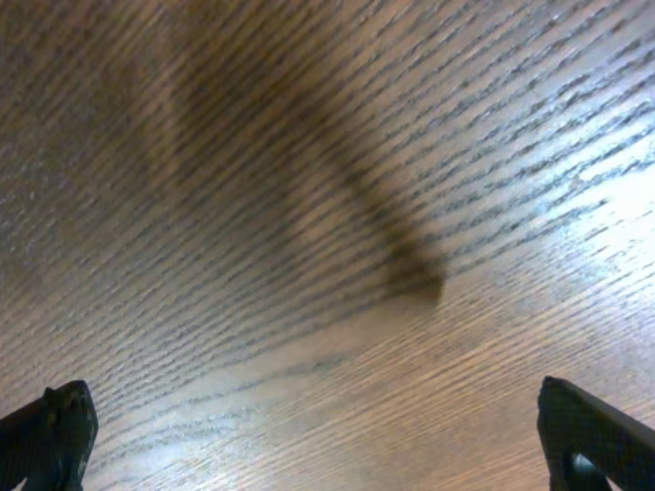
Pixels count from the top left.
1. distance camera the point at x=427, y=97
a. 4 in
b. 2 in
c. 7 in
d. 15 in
a
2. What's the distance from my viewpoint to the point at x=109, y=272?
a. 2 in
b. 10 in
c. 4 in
c
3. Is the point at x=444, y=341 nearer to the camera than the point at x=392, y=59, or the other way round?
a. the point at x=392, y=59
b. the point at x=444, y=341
a
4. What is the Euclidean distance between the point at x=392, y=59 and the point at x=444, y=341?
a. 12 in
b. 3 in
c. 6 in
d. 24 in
b
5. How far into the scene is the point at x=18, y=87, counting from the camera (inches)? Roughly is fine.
4 in
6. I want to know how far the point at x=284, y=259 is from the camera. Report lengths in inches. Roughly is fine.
4 in
